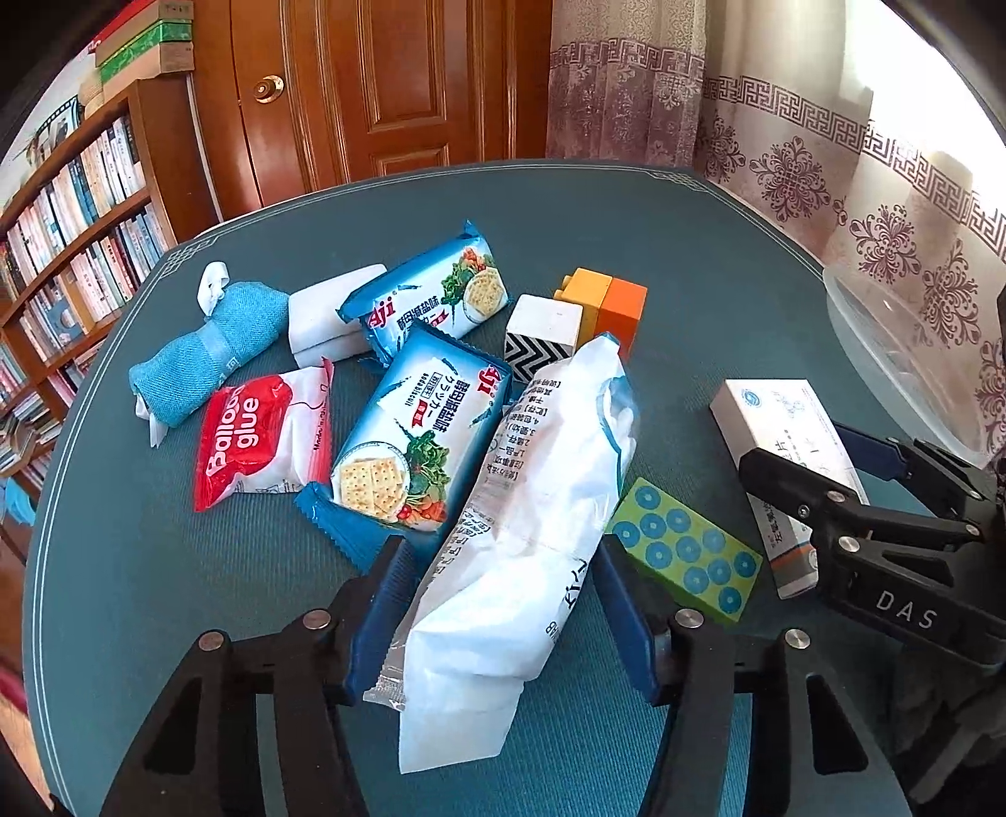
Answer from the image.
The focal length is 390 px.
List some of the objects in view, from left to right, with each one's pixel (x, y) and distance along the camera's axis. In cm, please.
1. blue rolled towel: [249, 317]; 16.8 cm
2. red balloon glue packet: [271, 433]; 13.1 cm
3. white folded cloth: [314, 321]; 16.4 cm
4. blue cracker package: [408, 467]; 12.6 cm
5. blue cracker package: [453, 286]; 16.7 cm
6. black white patterned block: [525, 354]; 16.3 cm
7. white box: [540, 332]; 15.5 cm
8. orange block: [620, 310]; 16.4 cm
9. green block: [706, 569]; 11.4 cm
10. white box: [786, 418]; 14.4 cm

